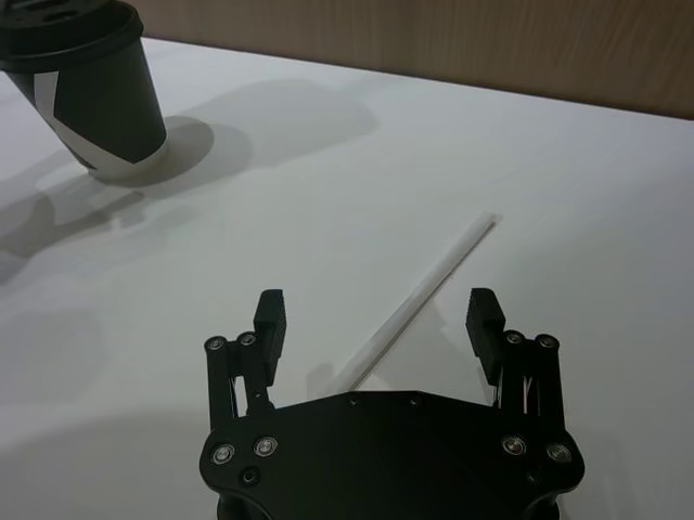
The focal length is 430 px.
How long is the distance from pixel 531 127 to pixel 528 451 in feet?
1.03

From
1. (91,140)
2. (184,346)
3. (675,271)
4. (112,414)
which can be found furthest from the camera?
(91,140)

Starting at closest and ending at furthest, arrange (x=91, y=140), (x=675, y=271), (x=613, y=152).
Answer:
(x=675, y=271) → (x=91, y=140) → (x=613, y=152)

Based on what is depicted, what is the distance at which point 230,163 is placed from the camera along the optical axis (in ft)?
1.09

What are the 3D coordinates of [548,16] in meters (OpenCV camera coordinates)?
(0.146, -0.178, 0.309)

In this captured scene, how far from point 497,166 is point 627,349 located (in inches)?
6.29

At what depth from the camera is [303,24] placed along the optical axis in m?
0.39

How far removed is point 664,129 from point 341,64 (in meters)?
0.28

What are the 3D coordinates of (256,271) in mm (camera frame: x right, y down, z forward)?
(-56, 7, 261)

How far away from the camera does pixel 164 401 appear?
20.7 centimetres

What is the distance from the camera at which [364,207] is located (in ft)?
0.97

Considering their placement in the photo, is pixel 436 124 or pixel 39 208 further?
pixel 436 124

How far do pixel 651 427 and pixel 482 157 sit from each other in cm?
21.1

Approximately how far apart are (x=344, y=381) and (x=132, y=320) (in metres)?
0.13

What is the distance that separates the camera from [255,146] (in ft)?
1.14

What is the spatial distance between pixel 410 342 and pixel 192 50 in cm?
41.9

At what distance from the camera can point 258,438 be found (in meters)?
0.11

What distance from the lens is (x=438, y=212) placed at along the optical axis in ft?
0.96

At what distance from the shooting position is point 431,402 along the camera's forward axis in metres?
0.12

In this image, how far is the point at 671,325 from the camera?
23.3cm

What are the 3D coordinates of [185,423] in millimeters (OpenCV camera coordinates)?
(-77, 77, 200)
